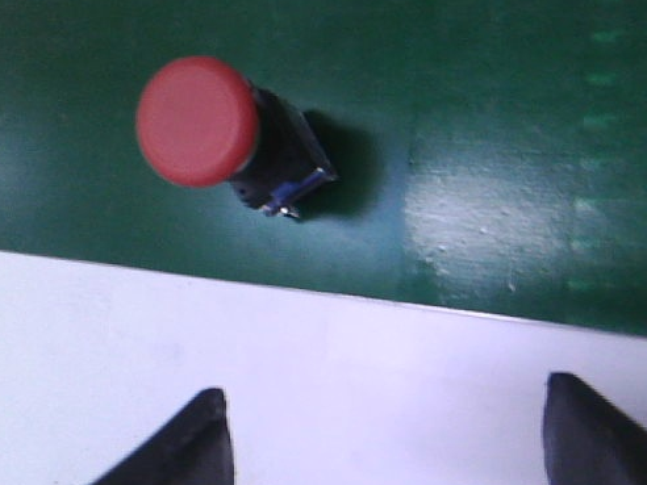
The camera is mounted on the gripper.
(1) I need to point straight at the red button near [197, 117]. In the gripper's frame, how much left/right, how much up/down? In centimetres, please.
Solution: 5.9 cm to the left, 4.1 cm up
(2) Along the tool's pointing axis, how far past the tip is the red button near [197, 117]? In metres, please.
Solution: approximately 0.100 m
